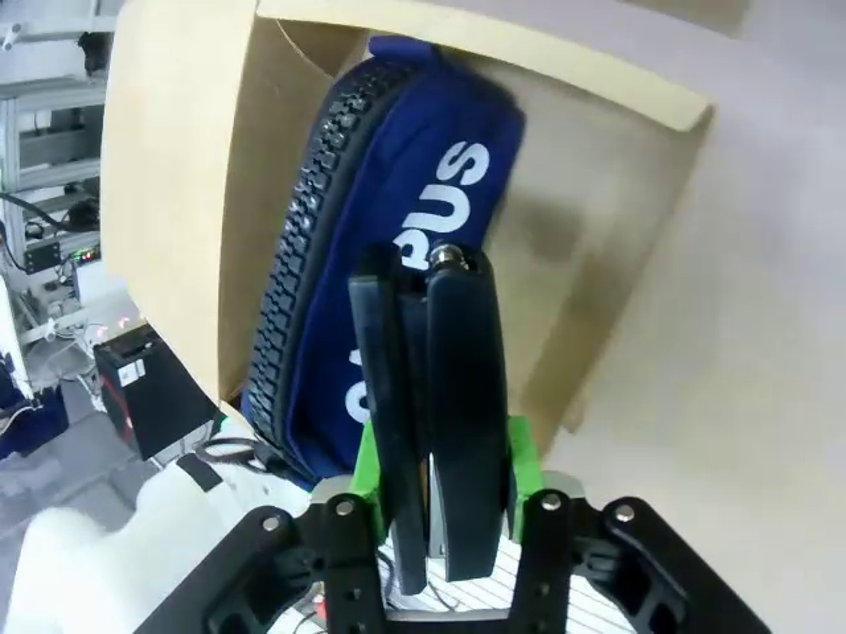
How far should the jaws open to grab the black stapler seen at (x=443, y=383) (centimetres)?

approximately 3.4 cm

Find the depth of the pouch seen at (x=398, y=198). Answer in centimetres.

approximately 18.6 cm

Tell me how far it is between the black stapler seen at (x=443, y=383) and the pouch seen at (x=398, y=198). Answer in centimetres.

approximately 9.9 cm

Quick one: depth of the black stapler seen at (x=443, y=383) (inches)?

approximately 4.4 in

